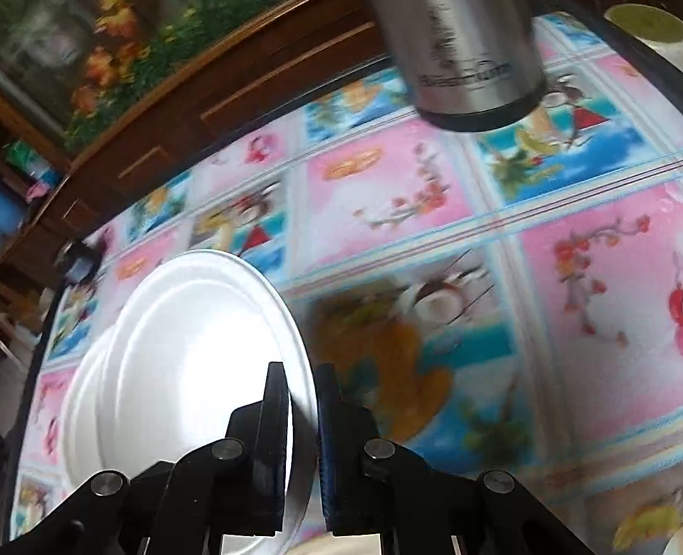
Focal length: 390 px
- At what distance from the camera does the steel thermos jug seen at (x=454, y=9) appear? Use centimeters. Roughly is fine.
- The range from the camera to the steel thermos jug seen at (x=454, y=9) is 20 cm.
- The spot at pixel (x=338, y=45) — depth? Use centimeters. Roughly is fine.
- The range from the camera to the spot at pixel (x=338, y=45) is 93 cm.
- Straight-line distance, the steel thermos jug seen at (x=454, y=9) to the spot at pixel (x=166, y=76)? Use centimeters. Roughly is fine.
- The estimated distance from the spot at pixel (x=166, y=76) to the steel thermos jug seen at (x=454, y=9) is 106 cm.
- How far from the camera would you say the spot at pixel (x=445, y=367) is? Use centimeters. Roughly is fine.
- From the viewpoint of this photo, the spot at pixel (x=445, y=367) is 20 cm away.
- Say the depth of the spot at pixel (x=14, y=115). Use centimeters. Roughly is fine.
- Looking through the camera, the spot at pixel (x=14, y=115) is about 91 cm away.
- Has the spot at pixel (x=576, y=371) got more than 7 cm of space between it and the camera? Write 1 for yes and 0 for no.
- 1
